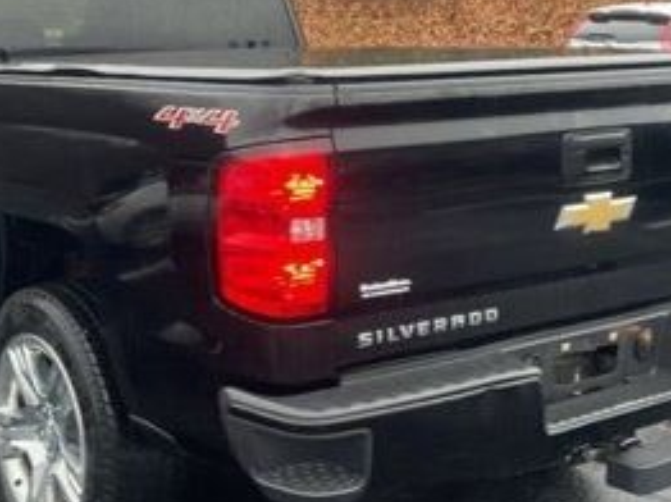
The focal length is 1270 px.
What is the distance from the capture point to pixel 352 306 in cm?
302

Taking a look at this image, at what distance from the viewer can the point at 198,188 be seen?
3.00 meters

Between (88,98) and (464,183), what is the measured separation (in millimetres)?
1016

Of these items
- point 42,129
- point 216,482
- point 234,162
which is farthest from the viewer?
point 216,482

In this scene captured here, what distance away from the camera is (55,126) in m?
3.45

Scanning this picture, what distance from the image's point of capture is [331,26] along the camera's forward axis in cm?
2247

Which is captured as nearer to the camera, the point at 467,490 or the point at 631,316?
the point at 631,316

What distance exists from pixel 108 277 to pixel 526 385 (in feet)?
3.57

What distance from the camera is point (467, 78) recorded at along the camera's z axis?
3.22 meters

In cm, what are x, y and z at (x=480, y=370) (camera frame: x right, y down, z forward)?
(34, 28, 314)

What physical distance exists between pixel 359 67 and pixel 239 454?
101 centimetres

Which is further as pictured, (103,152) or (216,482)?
(216,482)

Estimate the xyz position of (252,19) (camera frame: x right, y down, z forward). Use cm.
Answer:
(-34, -96, 519)

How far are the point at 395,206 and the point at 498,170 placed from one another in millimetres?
337

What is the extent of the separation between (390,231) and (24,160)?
118cm

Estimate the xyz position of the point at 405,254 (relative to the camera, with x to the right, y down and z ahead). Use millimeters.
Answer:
(167, 7, 3082)

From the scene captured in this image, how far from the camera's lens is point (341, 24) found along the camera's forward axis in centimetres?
2248

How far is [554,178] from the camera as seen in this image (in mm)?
3364

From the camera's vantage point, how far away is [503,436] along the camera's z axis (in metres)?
3.14

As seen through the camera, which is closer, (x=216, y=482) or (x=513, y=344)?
(x=513, y=344)

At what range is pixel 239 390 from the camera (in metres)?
3.01

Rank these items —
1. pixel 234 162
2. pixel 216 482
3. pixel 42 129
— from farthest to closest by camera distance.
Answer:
pixel 216 482 > pixel 42 129 > pixel 234 162

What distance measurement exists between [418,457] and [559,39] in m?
19.4
